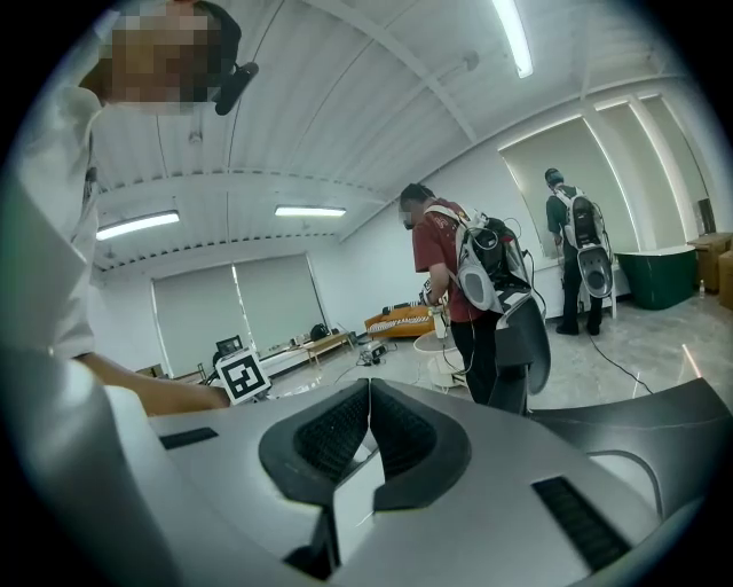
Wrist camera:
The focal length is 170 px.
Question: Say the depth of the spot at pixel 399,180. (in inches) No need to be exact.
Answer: 115

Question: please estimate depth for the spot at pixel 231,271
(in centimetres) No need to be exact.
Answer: 311

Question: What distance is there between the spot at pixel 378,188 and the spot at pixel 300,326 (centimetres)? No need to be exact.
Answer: 349

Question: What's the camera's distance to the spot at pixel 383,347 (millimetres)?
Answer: 2962

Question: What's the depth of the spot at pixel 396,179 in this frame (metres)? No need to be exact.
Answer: 2.87

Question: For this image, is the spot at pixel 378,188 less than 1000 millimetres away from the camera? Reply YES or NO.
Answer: NO

